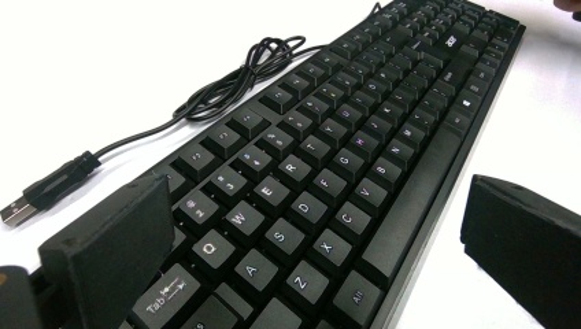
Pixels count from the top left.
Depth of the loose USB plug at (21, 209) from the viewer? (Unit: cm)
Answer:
14 cm.
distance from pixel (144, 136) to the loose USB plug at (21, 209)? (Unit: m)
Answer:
0.07 m.
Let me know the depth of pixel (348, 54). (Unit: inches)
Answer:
9 in.
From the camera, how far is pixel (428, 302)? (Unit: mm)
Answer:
138 mm.
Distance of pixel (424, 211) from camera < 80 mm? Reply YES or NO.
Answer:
NO.
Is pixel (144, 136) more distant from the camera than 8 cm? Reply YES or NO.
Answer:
YES.
